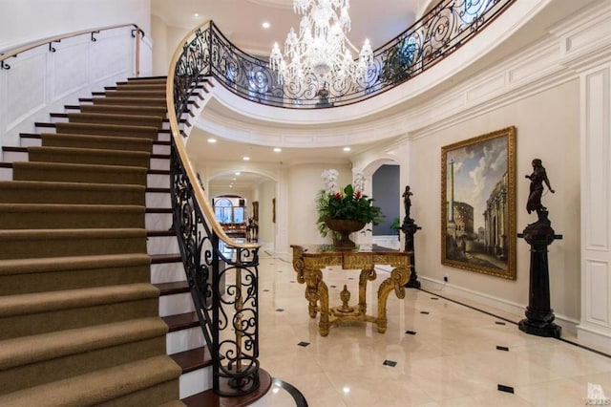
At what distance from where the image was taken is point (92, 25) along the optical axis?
18.6ft

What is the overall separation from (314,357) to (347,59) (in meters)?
4.79

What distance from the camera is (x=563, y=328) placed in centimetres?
365

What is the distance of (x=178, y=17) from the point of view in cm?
873

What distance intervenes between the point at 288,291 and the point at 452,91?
4.45m

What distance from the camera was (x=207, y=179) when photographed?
32.8 ft

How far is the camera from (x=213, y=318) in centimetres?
211

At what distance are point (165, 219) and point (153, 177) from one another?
0.62 metres

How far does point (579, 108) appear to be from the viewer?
3.53m

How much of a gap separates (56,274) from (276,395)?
1.74 meters

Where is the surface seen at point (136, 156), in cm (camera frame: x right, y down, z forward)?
(-183, -51, 345)

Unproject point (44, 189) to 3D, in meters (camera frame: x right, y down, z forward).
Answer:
(-2.26, -0.12, 2.75)

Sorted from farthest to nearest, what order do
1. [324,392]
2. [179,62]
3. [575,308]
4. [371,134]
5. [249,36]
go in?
[249,36]
[371,134]
[179,62]
[575,308]
[324,392]

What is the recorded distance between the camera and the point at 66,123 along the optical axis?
3730mm

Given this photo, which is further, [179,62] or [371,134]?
[371,134]

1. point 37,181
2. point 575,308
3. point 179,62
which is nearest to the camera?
point 37,181

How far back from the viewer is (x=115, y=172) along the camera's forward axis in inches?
125

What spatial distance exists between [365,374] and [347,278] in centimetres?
429

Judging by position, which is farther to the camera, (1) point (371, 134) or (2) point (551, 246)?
(1) point (371, 134)

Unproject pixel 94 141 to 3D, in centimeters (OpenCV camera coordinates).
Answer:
(-234, -69, 354)

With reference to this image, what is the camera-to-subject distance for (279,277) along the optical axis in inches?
279

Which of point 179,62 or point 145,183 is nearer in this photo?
point 145,183

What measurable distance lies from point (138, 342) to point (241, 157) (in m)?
7.97
